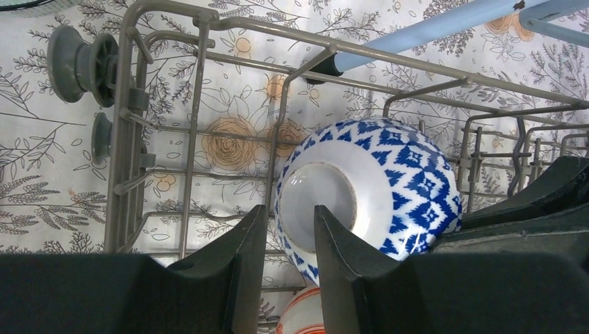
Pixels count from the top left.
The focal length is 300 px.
**Question:** Imagine arms parked at each side of the frame. Which arm, left or right, would need to stretch less to reach the floral table cover located at x=52, y=177?
Options: left | right
**Answer:** left

**Question:** If you covered the half of the photo that does show the part of the floral table cover located at x=52, y=177, which half would stay visible, left or right?
Options: left | right
**Answer:** right

